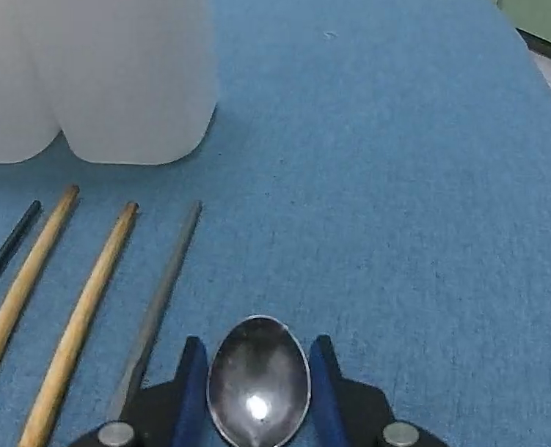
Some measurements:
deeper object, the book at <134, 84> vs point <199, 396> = Not in view.
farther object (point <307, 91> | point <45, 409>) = Point <307, 91>.
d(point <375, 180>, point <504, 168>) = 0.064 meters.
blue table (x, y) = <403, 143>
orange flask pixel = Orange flask not visible.
